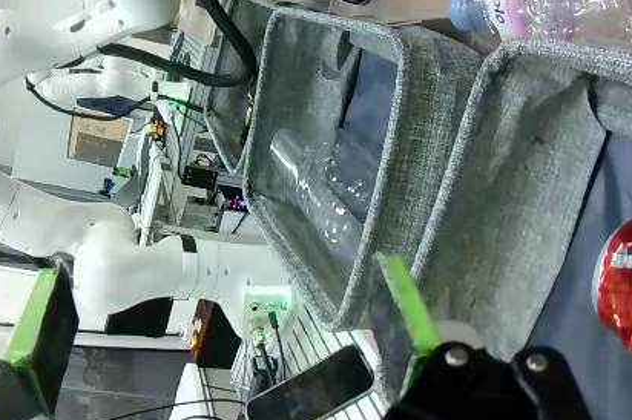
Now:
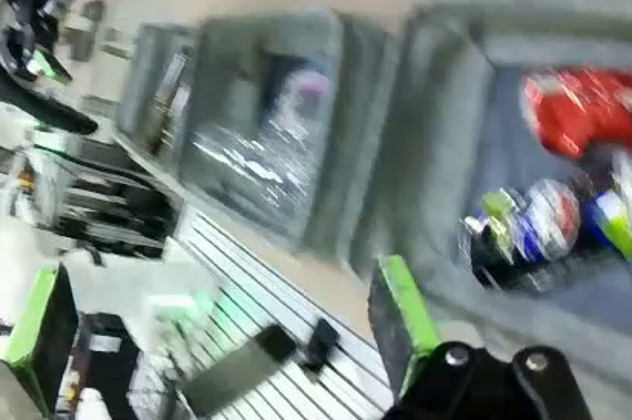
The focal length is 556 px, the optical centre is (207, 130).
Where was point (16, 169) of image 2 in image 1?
[148, 116]
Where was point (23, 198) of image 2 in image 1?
[155, 145]
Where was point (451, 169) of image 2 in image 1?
[534, 261]
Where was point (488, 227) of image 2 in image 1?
hidden
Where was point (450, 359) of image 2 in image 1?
on the gripper
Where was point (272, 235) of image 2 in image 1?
[323, 295]
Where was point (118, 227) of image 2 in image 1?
hidden
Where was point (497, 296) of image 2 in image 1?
out of view
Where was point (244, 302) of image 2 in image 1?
hidden
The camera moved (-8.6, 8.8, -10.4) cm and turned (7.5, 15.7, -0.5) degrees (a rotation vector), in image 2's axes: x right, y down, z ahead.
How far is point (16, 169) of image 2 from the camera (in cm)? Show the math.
In image 1: (148, 116)
Lens distortion: too large to triangulate
Estimated depth ≈ 281.5 cm
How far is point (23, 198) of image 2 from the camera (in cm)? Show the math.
In image 1: (155, 145)
Lens distortion: too large to triangulate
Estimated depth ≈ 268.5 cm
